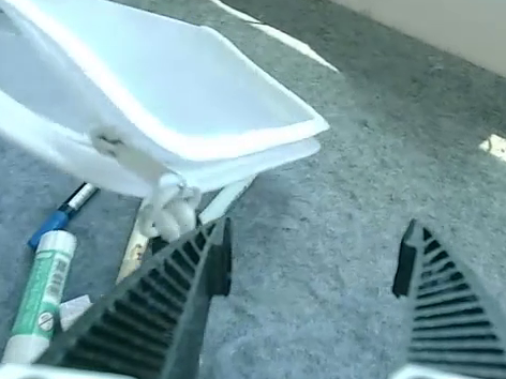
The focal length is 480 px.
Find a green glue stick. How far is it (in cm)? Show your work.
Pixel: (34, 322)
Endpoints: (23, 293), (59, 304)
Span in pixels = sqrt((59 - 23)^2 + (304 - 293)^2) = 38 px
True span ≈ 1.9 cm
Distance = focal length * true span / span in pixels = 480 * 1.9 / 38 = 24.0 cm
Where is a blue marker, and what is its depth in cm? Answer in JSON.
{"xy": [60, 217], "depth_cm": 29.1}
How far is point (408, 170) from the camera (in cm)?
36.9
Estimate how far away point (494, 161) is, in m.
0.389
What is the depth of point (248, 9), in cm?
49.5
